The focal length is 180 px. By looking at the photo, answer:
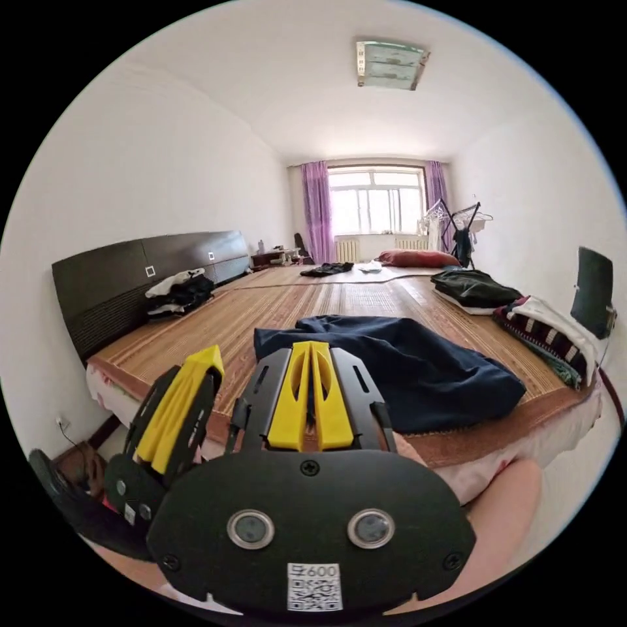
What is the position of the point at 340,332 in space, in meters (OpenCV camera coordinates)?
(0.086, 0.035, 0.618)

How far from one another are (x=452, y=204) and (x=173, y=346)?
243.96 inches

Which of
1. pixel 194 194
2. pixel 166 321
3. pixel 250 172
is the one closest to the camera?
pixel 166 321

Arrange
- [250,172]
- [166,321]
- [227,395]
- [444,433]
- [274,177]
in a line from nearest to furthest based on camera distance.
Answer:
1. [444,433]
2. [227,395]
3. [166,321]
4. [250,172]
5. [274,177]

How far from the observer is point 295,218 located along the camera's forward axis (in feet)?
16.180

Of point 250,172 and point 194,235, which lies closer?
point 194,235

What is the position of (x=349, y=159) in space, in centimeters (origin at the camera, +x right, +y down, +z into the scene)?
(95.6, -456.1, 396.2)

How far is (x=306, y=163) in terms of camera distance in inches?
165.04

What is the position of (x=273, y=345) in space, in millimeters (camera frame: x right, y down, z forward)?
(-140, 78, 610)

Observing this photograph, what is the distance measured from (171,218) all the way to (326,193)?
14.215ft

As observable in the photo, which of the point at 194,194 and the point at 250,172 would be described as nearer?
the point at 194,194

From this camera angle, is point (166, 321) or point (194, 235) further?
point (194, 235)

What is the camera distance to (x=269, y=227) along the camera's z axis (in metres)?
3.669

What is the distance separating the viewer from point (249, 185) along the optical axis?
9.048ft

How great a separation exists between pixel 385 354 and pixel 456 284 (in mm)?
721

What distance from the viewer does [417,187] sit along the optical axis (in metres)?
4.081

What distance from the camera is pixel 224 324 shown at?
0.951 m

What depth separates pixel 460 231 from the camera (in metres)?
2.599

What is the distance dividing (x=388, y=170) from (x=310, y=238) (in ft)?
10.292

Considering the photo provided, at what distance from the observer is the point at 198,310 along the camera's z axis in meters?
1.219

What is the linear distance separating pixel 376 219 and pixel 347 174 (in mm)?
1603

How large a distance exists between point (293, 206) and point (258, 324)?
515.2cm

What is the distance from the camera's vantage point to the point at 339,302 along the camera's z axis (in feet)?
3.607
